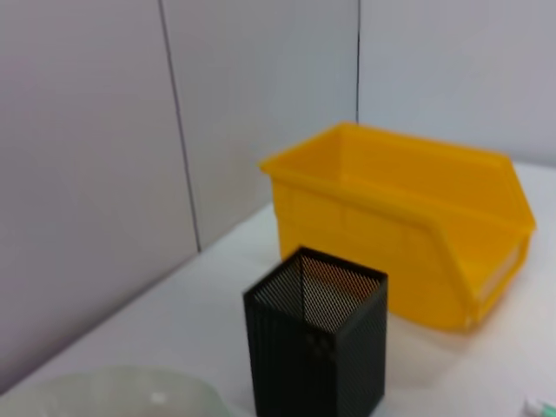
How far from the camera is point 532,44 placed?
0.706m

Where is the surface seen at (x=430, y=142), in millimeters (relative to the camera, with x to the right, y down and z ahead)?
(158, -69, 531)

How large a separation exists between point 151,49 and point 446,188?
0.314 m

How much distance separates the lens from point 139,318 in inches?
19.90

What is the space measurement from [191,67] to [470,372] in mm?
377

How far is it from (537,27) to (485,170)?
1.032 feet

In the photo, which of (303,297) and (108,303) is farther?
(108,303)

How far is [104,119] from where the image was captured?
461 mm

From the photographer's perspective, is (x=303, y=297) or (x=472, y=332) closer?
(x=303, y=297)

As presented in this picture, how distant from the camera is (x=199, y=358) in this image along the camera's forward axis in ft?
1.488

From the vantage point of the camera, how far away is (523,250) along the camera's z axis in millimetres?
489

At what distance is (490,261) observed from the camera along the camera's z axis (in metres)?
0.518

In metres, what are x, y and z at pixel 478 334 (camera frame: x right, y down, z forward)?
(0.178, 0.107, 0.462)

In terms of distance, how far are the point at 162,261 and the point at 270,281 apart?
0.226 metres

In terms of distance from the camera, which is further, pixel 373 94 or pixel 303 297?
pixel 373 94

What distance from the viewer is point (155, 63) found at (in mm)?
493

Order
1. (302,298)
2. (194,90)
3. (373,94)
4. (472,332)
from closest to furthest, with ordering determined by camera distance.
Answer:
1. (302,298)
2. (472,332)
3. (194,90)
4. (373,94)

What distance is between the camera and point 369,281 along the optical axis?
0.366m

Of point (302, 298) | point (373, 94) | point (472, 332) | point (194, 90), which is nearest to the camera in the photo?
point (302, 298)

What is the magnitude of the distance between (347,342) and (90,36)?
31.4 cm

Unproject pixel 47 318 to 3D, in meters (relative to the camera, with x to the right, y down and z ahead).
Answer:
(-0.195, 0.094, 0.464)

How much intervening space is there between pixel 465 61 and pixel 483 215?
1.092 ft

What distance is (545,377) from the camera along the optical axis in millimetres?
414
